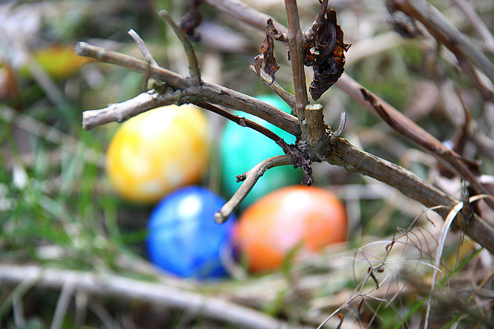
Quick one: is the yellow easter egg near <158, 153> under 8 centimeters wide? Yes
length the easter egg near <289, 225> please About 5.2 centimeters
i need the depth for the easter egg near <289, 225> About 22.3 centimeters
